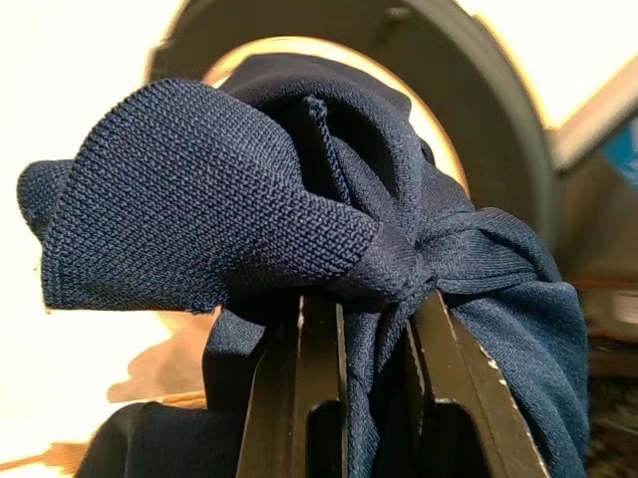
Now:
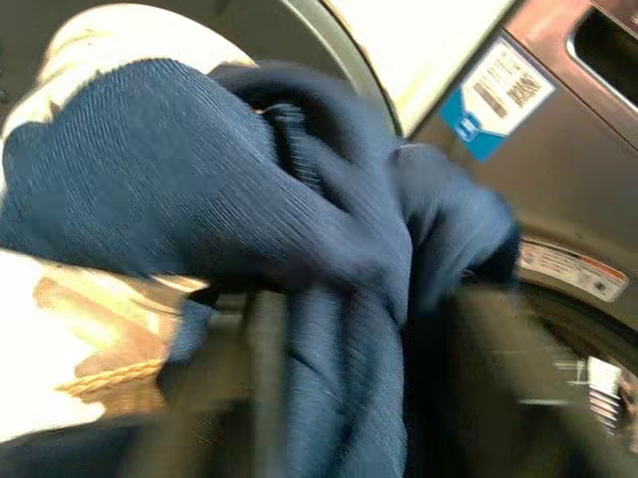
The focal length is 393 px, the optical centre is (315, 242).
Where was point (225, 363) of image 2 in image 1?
on the gripper
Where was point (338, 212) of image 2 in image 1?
moved
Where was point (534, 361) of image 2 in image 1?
on the gripper
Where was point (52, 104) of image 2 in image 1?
hidden
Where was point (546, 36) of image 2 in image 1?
out of view
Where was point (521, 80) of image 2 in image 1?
out of view
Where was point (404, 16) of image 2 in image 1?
[580, 50]
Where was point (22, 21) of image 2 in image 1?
[192, 54]
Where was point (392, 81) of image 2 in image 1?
[553, 119]
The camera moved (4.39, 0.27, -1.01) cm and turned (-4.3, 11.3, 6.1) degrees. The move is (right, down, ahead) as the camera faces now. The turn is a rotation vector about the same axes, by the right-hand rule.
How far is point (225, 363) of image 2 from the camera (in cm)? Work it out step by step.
In image 1: it moves with the camera, so can't triangulate
Estimated depth ≈ 6.3 cm
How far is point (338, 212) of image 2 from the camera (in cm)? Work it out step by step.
In image 1: it moved, so can't triangulate
Estimated depth ≈ 7.9 cm
